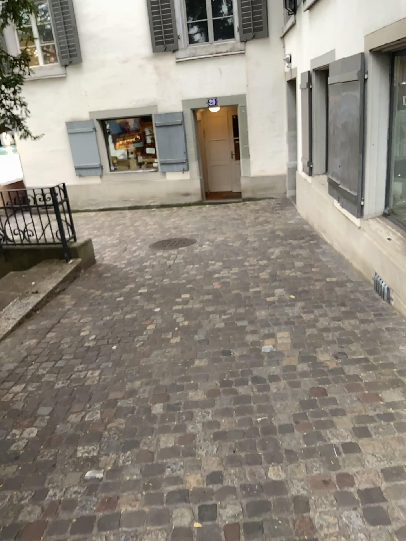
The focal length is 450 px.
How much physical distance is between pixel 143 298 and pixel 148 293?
11 centimetres

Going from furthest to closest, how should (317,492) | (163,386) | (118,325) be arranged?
(118,325) > (163,386) > (317,492)

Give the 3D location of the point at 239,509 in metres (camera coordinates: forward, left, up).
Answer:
(1.83, -0.15, -0.99)

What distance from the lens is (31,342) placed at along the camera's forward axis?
3.80m

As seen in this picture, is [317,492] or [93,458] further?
[93,458]

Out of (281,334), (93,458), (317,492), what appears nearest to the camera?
(317,492)

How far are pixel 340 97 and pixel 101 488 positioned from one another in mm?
4058

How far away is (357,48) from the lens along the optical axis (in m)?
3.84

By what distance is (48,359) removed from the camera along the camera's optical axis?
3.45 m

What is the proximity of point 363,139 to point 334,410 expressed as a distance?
8.38 ft

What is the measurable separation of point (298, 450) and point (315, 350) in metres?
0.99

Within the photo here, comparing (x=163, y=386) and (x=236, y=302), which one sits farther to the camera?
(x=236, y=302)

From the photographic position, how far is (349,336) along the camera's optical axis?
3162 millimetres

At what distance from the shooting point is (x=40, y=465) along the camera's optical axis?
2273 millimetres

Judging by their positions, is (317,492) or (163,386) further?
(163,386)

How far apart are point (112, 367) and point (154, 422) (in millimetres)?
805

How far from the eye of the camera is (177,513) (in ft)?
6.05

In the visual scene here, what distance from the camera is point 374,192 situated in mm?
4094

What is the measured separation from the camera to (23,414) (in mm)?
2748

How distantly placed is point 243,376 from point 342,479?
1.02 metres

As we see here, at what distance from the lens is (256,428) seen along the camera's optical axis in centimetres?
233

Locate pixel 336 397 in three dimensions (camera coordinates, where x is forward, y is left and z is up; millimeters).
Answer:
(2482, -734, -727)

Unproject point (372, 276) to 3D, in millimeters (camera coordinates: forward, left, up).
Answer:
(4043, -1516, -110)
